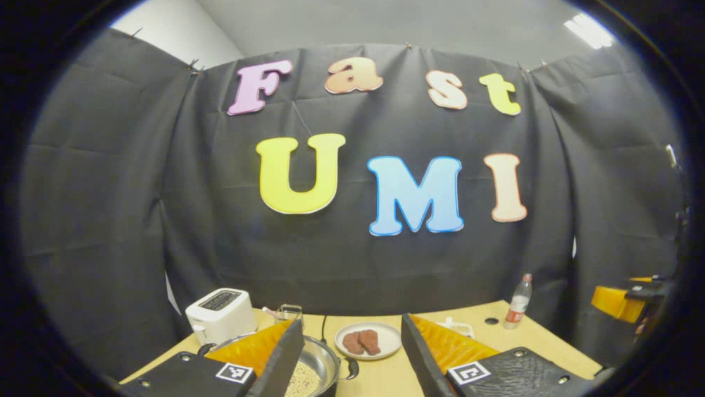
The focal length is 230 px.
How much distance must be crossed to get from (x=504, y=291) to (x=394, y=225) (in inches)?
15.20

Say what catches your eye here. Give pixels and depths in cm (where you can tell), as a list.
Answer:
- small wire basket [289,312]
- round white plate [367,340]: 33.3 cm
- pot [315,374]
- dark handle [351,369]
- clear plastic bottle [518,300]

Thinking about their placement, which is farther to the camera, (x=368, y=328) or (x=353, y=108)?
(x=353, y=108)

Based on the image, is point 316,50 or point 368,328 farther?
point 316,50

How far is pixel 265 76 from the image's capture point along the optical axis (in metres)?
0.501

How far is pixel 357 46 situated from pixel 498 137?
18.39 inches

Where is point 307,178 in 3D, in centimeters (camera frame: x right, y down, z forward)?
(-9.8, -4.9, 48.1)

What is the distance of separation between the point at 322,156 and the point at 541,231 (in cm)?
59.2

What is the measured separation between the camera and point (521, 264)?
1.462 feet

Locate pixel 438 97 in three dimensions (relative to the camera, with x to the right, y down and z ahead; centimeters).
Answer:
(20.8, -28.2, 47.2)

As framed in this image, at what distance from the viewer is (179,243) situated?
476mm

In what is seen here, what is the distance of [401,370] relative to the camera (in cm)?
26.5

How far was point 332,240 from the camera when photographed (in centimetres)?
46.6

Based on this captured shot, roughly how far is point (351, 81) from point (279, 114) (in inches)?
7.66

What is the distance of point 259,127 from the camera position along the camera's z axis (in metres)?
0.478

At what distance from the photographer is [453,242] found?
455 millimetres

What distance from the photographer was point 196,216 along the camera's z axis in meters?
0.477
